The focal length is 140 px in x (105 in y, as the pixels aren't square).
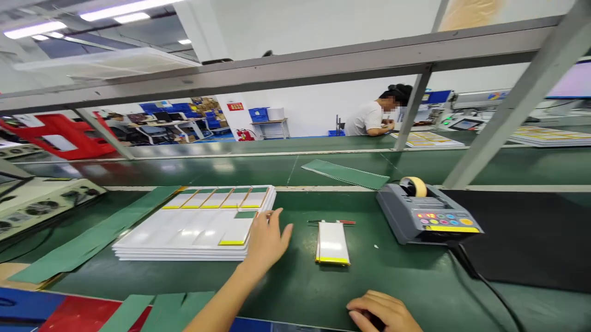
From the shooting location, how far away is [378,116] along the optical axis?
1264 millimetres

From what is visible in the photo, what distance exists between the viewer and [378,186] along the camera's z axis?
59.4cm

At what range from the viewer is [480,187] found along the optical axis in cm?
53.6

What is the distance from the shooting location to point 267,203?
0.50m

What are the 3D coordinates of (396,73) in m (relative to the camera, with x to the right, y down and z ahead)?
(0.376, -0.488, 0.577)

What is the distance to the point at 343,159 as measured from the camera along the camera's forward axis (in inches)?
39.79

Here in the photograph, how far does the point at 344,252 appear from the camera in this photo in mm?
330

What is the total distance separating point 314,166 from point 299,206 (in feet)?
1.10

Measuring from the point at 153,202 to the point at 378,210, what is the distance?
34.90 inches

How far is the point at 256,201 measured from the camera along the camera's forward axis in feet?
1.63

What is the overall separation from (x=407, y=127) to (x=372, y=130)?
0.42m

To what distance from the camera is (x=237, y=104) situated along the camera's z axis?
10.239 feet

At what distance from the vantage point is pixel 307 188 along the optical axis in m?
0.62

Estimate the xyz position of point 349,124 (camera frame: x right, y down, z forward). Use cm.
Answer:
(49.6, -56.0, 150.0)

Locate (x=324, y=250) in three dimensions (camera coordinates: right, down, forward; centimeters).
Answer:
(5.1, 26.5, 33.7)

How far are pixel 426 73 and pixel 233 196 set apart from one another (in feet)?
3.43
